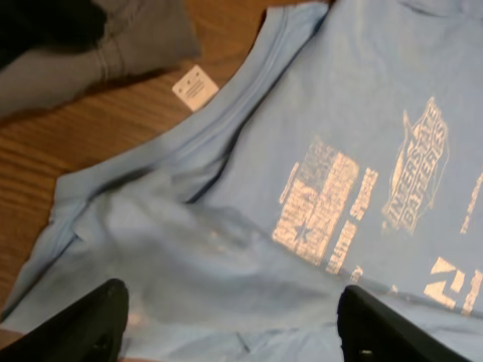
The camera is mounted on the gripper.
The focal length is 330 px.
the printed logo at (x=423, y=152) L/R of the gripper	right
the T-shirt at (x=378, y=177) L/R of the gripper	right
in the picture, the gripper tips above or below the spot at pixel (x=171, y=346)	above
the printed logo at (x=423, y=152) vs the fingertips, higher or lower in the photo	higher
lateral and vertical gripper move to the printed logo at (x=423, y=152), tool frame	right 169mm, down 33mm
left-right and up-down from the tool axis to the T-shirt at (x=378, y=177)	right 122mm, down 46mm
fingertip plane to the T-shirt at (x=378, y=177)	180mm
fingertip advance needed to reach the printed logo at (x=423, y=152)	204mm
